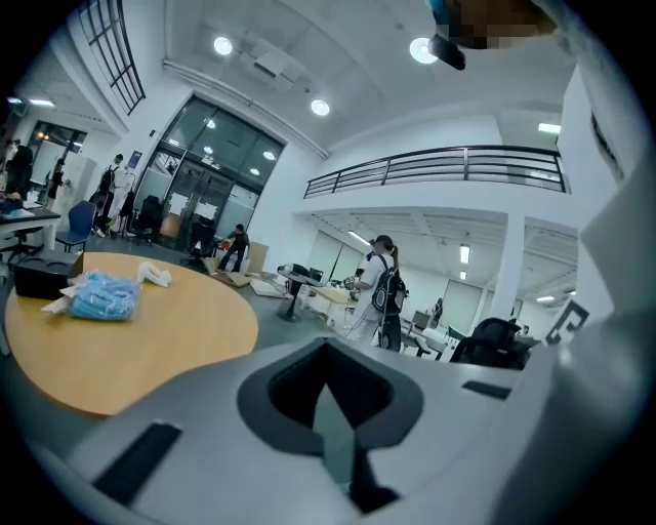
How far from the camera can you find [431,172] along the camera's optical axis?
214.5cm

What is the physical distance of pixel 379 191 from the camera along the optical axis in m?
2.655

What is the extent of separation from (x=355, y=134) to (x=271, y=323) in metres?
4.833

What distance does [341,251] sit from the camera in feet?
20.508

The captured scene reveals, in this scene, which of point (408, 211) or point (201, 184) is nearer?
point (408, 211)

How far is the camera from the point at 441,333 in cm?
343.5

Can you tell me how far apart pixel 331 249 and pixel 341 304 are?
3292 millimetres

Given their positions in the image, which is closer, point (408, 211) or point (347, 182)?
point (408, 211)

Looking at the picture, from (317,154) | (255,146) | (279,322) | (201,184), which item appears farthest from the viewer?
(317,154)

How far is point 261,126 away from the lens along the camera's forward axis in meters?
3.348

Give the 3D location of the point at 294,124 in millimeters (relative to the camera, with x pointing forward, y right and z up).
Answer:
(3562, -980, 4063)

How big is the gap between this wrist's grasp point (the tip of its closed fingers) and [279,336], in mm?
2056

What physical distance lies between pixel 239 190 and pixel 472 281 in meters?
7.892

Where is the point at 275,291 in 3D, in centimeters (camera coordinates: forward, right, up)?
(358.3, -127.8, -68.1)

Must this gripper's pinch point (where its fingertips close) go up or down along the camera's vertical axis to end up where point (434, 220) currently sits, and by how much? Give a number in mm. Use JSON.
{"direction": "up", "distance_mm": 872}

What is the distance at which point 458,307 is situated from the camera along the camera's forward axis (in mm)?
4342

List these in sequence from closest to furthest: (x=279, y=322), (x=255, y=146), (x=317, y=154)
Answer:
(x=279, y=322), (x=255, y=146), (x=317, y=154)

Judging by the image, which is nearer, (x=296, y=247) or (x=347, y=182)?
(x=347, y=182)

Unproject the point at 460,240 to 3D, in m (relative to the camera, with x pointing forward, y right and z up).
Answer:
(2.695, 2.827, 0.494)

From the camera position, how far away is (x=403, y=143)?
8.615ft

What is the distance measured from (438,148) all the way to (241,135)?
4.797 metres

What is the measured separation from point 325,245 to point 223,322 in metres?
5.598

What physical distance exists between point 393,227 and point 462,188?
6.636 ft

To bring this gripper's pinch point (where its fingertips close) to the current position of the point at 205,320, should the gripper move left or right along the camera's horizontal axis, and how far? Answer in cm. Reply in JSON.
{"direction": "left", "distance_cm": 44.1}

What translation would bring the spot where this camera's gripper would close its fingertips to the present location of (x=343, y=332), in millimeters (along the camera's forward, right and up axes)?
(2649, 285, -1252)

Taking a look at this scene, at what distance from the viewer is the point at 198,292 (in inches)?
23.51

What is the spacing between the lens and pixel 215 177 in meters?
3.236
